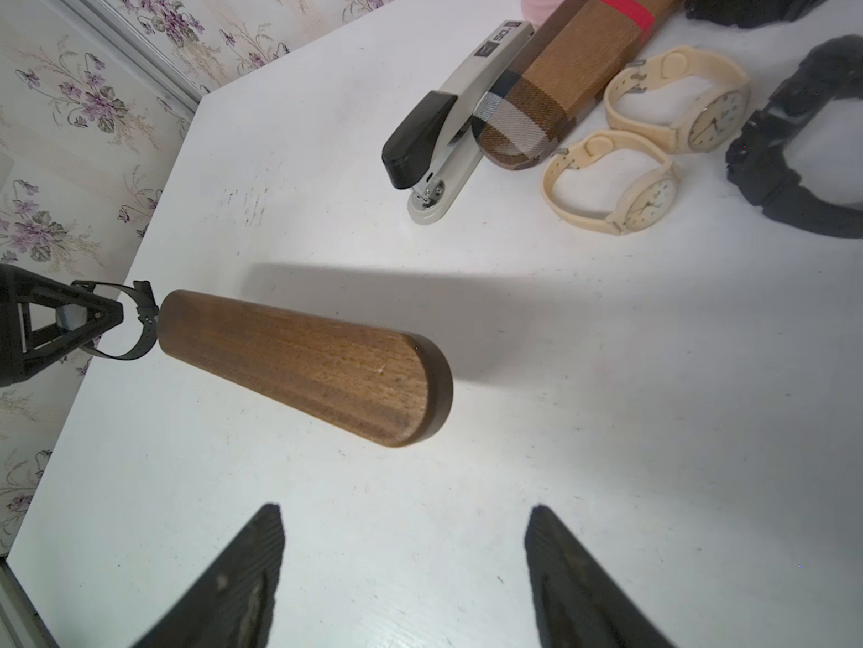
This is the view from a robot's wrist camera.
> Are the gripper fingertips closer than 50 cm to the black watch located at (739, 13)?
Yes
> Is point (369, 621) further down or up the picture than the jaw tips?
Down
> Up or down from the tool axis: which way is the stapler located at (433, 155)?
Up
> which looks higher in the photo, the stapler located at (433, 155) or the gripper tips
The stapler located at (433, 155)
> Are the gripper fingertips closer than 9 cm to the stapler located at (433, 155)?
No
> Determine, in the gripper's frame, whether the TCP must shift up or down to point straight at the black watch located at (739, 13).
Up
